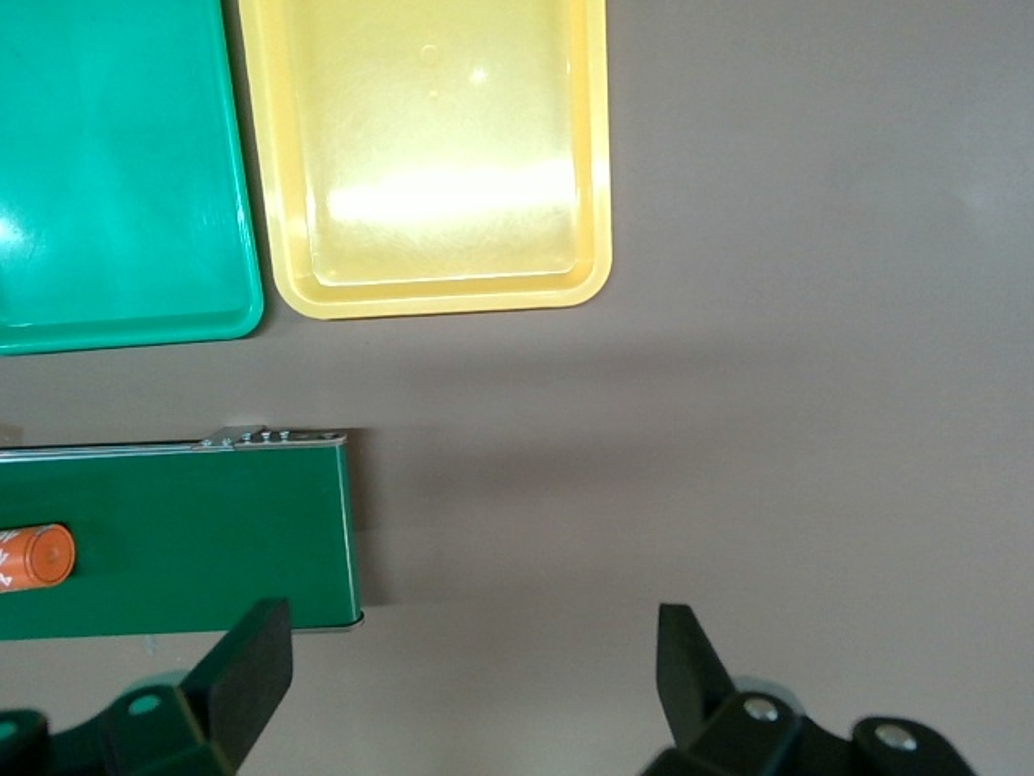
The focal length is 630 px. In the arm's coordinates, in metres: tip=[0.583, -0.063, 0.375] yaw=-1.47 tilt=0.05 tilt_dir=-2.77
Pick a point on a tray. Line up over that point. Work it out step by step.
Tray: at (432, 130)
Where the gripper would land: (498, 389)
Gap right in the picture: about -0.048 m
Gap up in the picture: about 0.209 m
Picture right, in the arm's axes = (cos(yaw), sin(yaw)) = (cos(-1.47), sin(-1.47)) = (0.101, -0.995)
Picture up, in the arm's axes = (-sin(yaw), cos(yaw)) = (0.995, 0.101)
Move = gap right * picture right + gap up * picture up = -0.048 * (0.101, -0.995) + 0.209 * (0.995, 0.101) = (0.203, 0.069) m
Goal = tip + move = (0.583, -0.063) + (0.203, 0.069) = (0.786, 0.006) m
Distance to move = sqrt(0.203^2 + 0.069^2) = 0.214 m
Lined up already (within 0.02 m)? 0.214 >= 0.02, so no
